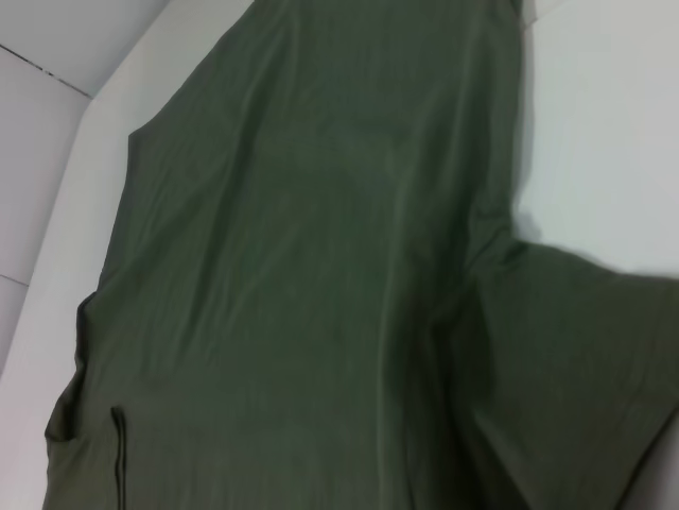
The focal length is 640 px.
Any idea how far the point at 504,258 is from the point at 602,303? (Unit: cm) My estimate is 5.1 centimetres.
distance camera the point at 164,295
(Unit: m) It's 0.542 metres away.
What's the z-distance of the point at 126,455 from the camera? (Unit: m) I'd estimate 0.470 metres.
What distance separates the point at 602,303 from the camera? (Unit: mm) Roughly 230 millimetres.
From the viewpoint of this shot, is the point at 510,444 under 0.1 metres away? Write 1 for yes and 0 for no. 0
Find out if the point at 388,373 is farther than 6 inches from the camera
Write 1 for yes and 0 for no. 1
